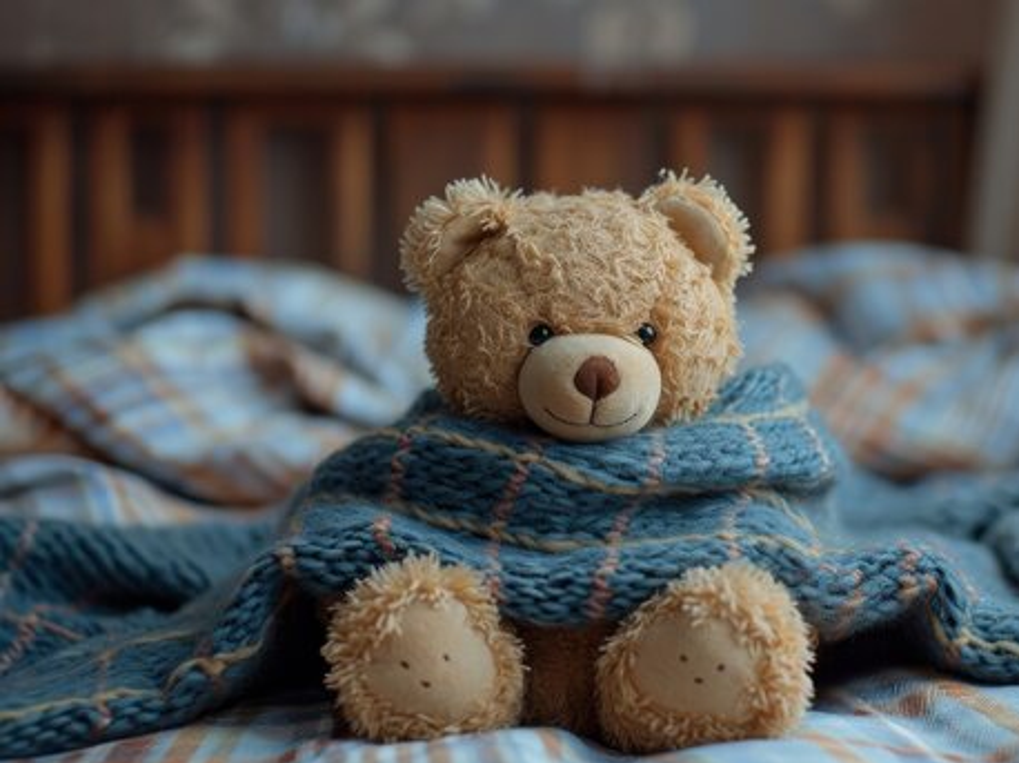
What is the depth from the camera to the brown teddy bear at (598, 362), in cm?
70.1
